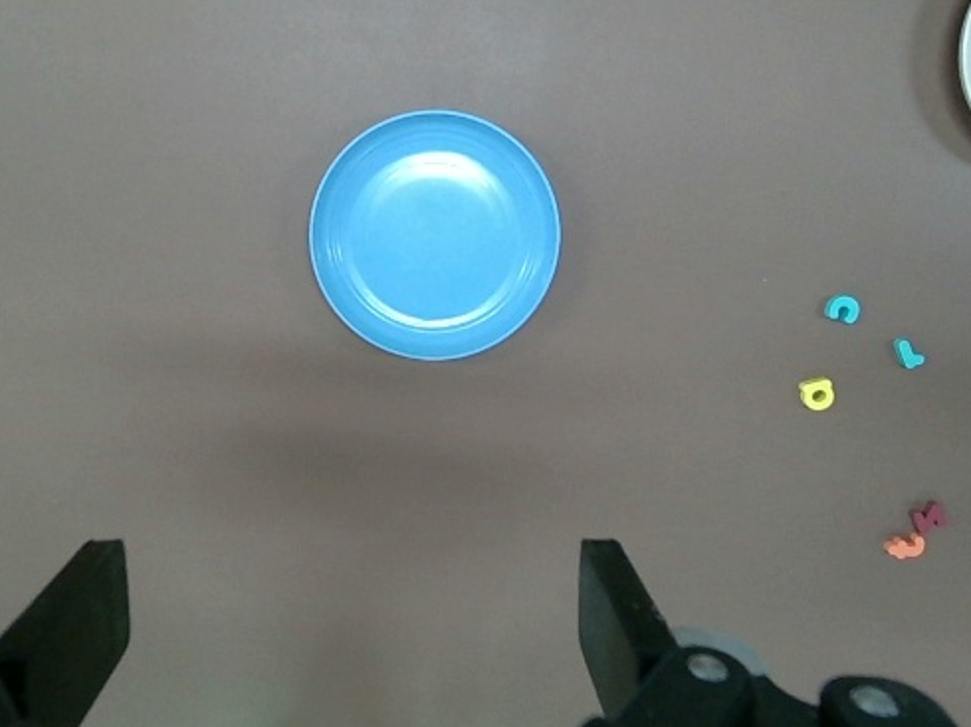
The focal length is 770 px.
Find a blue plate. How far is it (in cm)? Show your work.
Location: (434, 222)
Endpoints: (310, 235), (559, 235)
Size in pixels = 559 − 310 = 249 px
Real size ≈ 19.7 cm
Distance from the camera = focal length × real size ÷ size in pixels = 770 × 19.7 ÷ 249 = 60.9 cm
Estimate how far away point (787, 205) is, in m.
0.625
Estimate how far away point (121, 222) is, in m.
0.630
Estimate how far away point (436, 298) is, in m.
0.625
